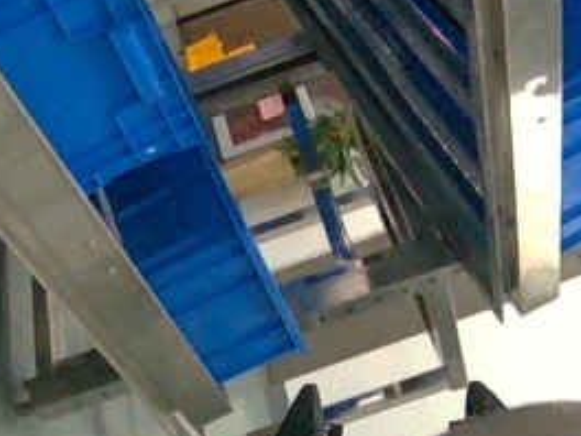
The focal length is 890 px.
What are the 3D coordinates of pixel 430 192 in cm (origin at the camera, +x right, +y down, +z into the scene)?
(24.2, -4.3, 153.5)

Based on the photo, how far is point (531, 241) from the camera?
122.8 centimetres

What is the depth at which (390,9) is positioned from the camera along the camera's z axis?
1.353m

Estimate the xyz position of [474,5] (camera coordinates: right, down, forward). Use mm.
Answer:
(186, -214, 891)

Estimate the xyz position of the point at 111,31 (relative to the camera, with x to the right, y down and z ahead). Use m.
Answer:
(-0.178, -0.186, 0.886)

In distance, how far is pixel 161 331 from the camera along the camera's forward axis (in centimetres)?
116.5

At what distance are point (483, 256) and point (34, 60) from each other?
768 millimetres

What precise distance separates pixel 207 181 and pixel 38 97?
0.345 meters

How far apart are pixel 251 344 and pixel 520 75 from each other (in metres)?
0.582

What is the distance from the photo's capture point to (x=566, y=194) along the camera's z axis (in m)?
1.223

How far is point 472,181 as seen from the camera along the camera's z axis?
1320mm

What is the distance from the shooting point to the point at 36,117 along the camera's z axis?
0.941 metres

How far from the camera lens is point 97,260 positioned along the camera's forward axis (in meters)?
1.028

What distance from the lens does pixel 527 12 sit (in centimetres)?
91.6

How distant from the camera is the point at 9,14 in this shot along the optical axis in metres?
0.843
